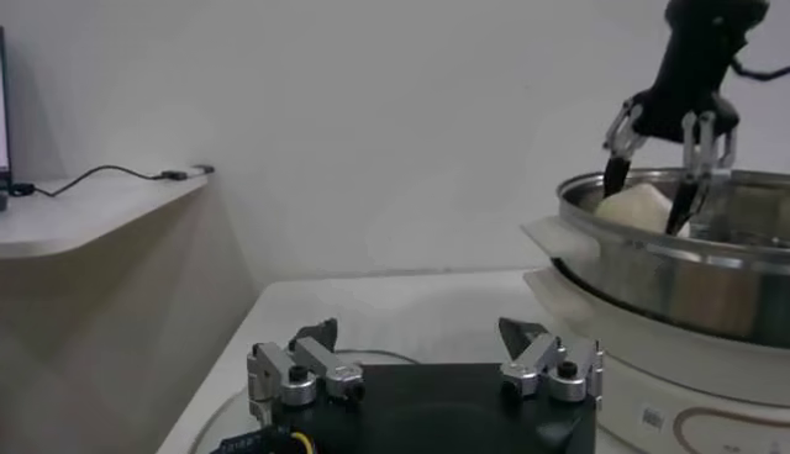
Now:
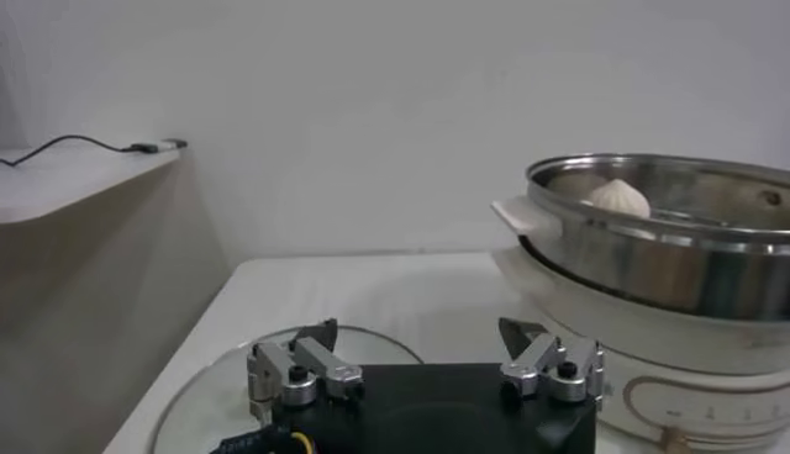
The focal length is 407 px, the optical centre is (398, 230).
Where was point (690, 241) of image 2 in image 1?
[740, 262]
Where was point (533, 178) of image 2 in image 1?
[564, 196]
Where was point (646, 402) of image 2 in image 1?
[699, 436]
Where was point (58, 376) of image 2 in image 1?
[93, 398]
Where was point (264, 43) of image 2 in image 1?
[288, 69]
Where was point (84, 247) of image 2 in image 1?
[117, 272]
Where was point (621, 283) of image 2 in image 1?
[665, 308]
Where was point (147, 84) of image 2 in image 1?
[176, 113]
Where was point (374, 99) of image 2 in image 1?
[397, 119]
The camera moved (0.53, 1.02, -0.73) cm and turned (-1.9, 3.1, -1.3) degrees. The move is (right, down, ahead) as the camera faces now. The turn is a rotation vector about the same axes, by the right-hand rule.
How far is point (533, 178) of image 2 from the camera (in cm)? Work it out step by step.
Same point in image 1: (564, 196)
Lens distortion: small
With the camera's turn undone = (564, 196) rotated by (1.9, -3.1, 1.3) degrees = (540, 187)
Shift in y = 187 - 178 = 9 px, too small to triangulate
Estimated depth ~ 45.9 cm
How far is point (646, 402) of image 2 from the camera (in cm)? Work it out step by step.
Same point in image 1: (699, 436)
Lens distortion: small
With the camera's turn undone = (699, 436) rotated by (1.9, -3.1, 1.3) degrees = (658, 418)
Shift in y = 418 - 402 = 16 px
Pixels from centre = 418 - 230 = 188 px
Depth = (focal length * move down - pixels from centre * move ahead) / shift = (407 * 1.02 - 188 * (-0.73)) / 16 = (415.14 - (-137.24)) / 16 = 552.38 / 16 = 34.5 cm
